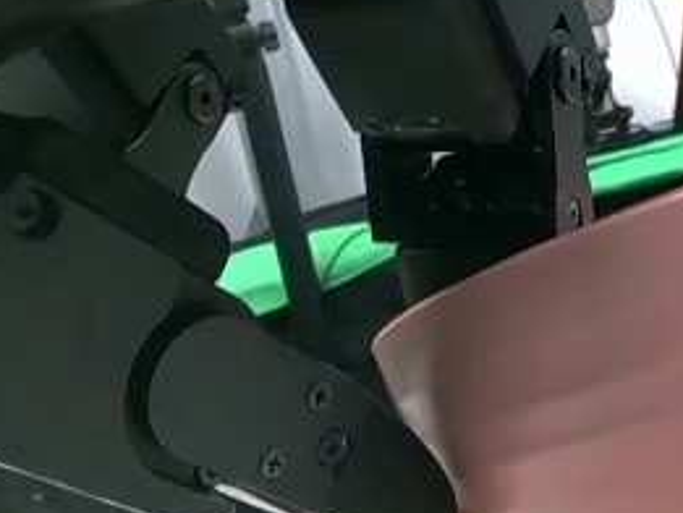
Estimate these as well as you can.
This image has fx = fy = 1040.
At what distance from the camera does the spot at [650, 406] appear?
Relative to the camera, the spot at [650, 406] sits at a depth of 11.6 centimetres.
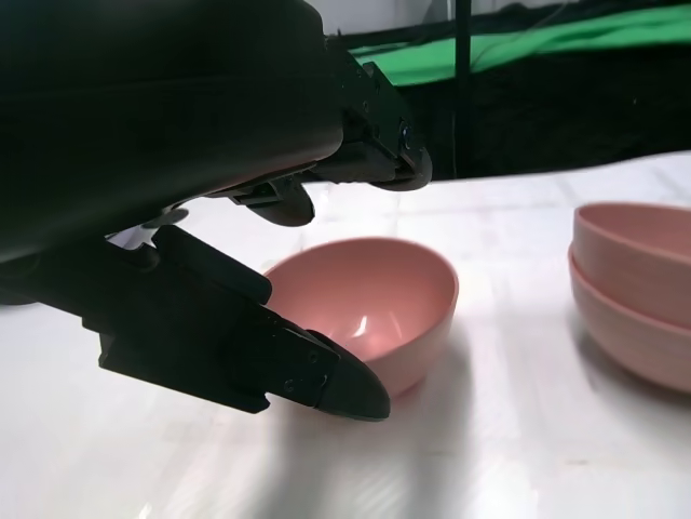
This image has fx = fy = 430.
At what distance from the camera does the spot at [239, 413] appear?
Relative to the camera, the spot at [239, 413] sits at a depth of 25.0 centimetres.
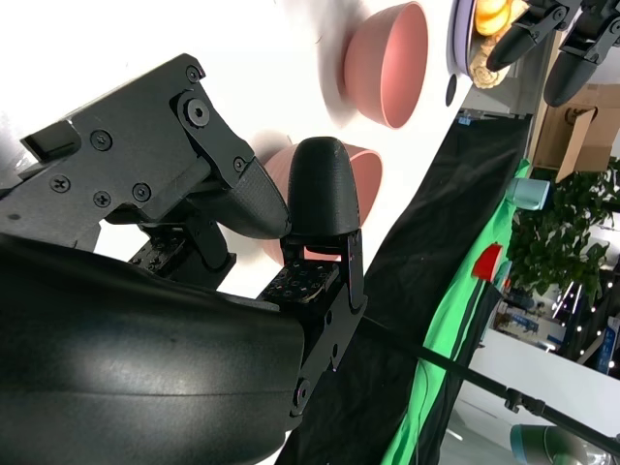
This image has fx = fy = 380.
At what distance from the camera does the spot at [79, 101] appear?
Relative to the camera, the spot at [79, 101] sits at a depth of 19.8 centimetres.
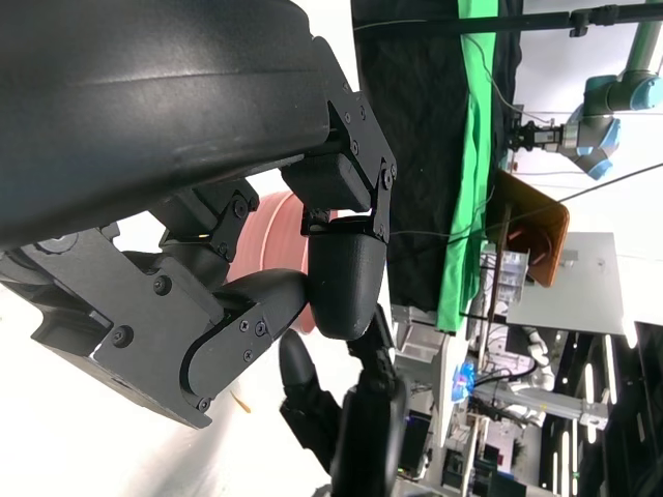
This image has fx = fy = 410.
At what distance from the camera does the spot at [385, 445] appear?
Relative to the camera, the spot at [385, 445] sits at a depth of 24.8 centimetres.
